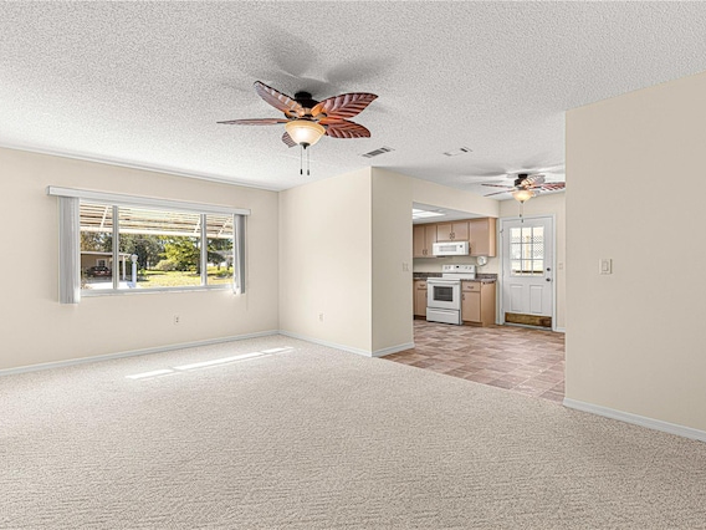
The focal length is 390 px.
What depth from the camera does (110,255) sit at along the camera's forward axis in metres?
5.24

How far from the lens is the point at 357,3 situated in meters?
1.92

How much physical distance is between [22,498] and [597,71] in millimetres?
4213

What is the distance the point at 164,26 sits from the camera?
2.15 metres

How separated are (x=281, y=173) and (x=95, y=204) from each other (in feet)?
7.70

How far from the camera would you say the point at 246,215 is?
6382mm

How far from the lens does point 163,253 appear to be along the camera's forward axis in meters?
5.71

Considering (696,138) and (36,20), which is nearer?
(36,20)

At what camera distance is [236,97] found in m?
3.04

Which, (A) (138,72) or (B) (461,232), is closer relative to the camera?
(A) (138,72)

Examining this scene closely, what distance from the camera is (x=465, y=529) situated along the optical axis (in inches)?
70.3

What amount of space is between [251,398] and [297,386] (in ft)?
1.64

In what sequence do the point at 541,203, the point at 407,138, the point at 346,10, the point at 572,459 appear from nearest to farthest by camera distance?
1. the point at 346,10
2. the point at 572,459
3. the point at 407,138
4. the point at 541,203

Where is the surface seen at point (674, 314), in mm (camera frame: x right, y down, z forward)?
(2269, 347, 2694)

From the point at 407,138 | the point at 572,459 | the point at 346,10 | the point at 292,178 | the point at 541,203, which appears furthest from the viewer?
the point at 541,203

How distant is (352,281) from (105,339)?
3219mm

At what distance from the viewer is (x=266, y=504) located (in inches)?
79.6

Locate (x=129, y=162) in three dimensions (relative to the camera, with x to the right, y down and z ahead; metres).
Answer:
(-2.76, -1.27, 4.97)

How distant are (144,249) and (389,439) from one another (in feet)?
14.5

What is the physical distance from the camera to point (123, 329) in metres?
5.24

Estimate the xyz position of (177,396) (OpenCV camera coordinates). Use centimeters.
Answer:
(-163, 122, 371)

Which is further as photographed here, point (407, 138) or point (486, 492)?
point (407, 138)

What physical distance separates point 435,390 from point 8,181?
5086 mm
